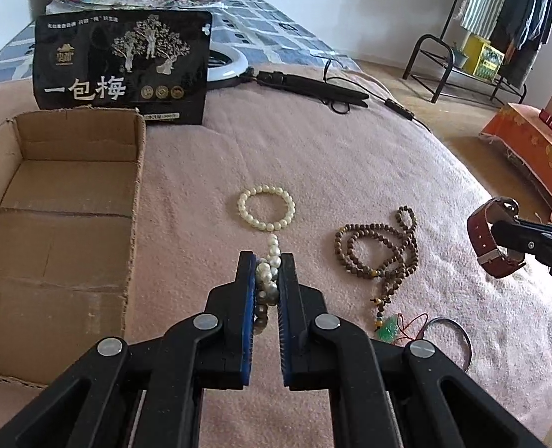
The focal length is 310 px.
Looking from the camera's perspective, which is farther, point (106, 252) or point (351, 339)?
point (106, 252)

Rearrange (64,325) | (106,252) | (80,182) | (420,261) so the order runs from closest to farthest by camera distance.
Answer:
(64,325) < (106,252) < (80,182) < (420,261)

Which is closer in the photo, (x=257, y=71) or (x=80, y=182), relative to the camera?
(x=80, y=182)

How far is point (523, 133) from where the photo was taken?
3.953 ft

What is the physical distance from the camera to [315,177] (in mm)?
369

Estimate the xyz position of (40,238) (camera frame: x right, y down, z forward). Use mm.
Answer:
(-211, 21, 219)

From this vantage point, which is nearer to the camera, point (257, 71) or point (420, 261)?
point (420, 261)

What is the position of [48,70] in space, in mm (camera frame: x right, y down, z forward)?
(-280, -178, 266)

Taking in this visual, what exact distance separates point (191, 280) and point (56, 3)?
42.76 inches

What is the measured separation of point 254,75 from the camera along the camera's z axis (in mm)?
510

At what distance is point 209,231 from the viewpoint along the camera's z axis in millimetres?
283

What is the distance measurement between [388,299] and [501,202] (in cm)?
13.3

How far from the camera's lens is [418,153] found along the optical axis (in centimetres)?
47.4

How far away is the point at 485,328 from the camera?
274mm

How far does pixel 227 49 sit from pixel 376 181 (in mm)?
409

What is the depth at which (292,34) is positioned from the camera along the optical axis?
868 mm

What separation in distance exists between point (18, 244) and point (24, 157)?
12.3 centimetres

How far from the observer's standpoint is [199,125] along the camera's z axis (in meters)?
0.390

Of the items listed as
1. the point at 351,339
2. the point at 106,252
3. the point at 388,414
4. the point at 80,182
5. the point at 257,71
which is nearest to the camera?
the point at 388,414

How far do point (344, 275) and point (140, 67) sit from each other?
0.332 m

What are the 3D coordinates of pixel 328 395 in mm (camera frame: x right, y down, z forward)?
(40, 133, 208)

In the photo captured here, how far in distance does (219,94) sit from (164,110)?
13.2 cm

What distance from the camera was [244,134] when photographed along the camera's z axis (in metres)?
0.398
